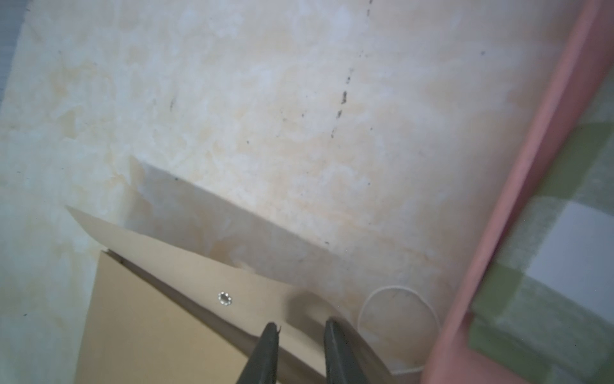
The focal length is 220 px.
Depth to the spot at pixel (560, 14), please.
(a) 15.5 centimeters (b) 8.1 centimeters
b
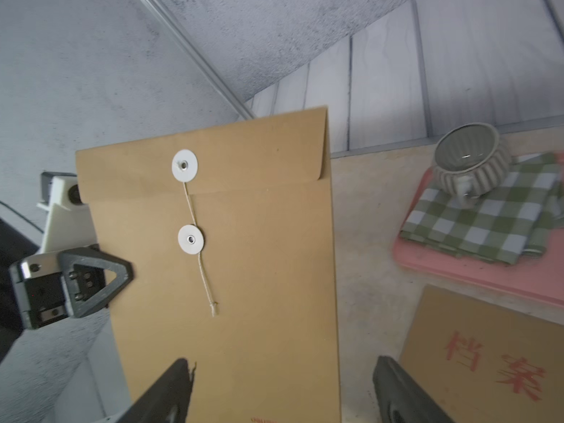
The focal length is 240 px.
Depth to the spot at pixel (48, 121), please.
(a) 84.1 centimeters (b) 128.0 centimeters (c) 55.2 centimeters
c
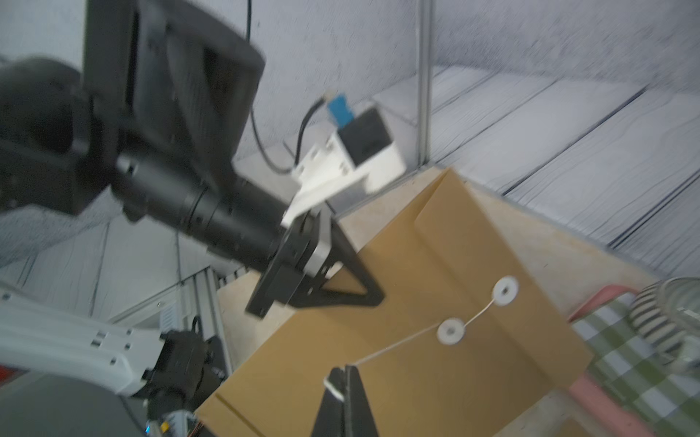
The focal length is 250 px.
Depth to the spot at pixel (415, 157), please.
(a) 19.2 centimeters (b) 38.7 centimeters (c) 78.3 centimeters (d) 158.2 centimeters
c
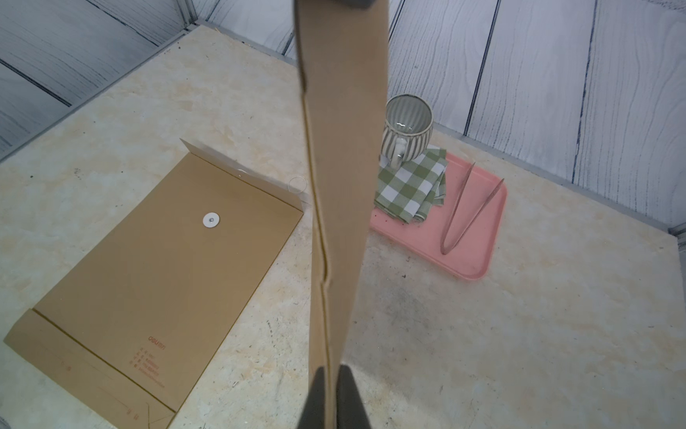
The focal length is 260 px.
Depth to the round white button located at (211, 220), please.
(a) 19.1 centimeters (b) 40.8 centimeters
b
